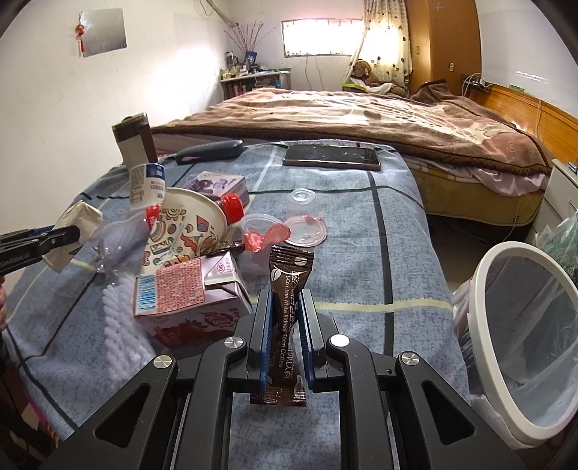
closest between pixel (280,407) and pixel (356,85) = pixel (280,407)
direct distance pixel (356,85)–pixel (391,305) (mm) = 2527
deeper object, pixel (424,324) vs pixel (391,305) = pixel (391,305)
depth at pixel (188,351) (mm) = 138
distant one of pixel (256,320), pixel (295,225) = pixel (295,225)
